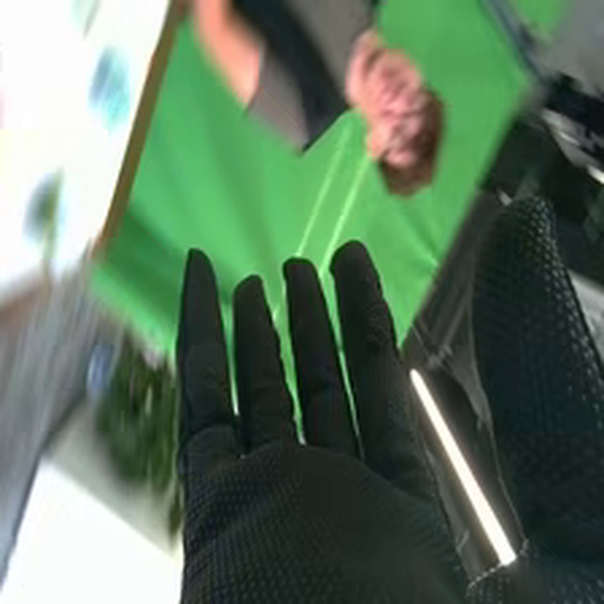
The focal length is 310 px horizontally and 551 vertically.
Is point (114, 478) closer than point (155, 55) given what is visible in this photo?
No

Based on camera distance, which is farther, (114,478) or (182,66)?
(114,478)

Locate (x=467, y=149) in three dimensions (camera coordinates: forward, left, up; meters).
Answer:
(1.396, -0.751, 0.390)

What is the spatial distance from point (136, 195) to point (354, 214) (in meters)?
1.003

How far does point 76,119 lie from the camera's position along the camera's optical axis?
0.285 meters

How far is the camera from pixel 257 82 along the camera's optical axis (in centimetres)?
80.8

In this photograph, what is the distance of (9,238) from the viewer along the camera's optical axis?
25.4 cm

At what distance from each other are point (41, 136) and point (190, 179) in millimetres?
1181

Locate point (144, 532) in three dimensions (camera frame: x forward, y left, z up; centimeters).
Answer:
(290.8, 154.5, -125.8)

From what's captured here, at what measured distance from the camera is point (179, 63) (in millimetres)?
1286

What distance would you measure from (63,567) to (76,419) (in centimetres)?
68.6

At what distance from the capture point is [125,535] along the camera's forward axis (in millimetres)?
2760

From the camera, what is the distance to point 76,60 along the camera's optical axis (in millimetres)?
259

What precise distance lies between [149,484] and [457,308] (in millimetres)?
2981

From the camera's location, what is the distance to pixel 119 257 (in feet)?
4.618

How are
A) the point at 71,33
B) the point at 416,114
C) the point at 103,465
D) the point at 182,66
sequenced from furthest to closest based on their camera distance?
the point at 103,465 → the point at 182,66 → the point at 416,114 → the point at 71,33

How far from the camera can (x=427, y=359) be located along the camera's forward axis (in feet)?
9.251

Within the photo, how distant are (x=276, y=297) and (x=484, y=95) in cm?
107.6

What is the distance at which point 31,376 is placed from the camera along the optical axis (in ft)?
6.259

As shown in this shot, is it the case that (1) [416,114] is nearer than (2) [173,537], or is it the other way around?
(1) [416,114]

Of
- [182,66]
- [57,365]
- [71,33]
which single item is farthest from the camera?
[57,365]

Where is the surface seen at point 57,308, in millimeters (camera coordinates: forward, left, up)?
(1993, 1630, -32)

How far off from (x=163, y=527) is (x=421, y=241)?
2.813 m
